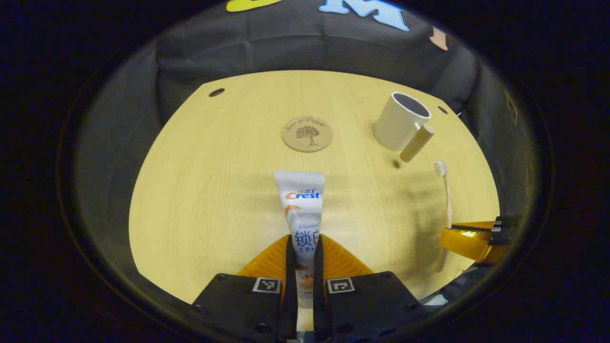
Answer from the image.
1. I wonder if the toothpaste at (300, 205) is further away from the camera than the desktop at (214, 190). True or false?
false
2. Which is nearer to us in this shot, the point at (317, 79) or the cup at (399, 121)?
cup at (399, 121)
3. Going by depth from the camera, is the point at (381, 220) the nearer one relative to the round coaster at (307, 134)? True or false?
true
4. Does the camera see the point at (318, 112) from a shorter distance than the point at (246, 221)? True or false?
false
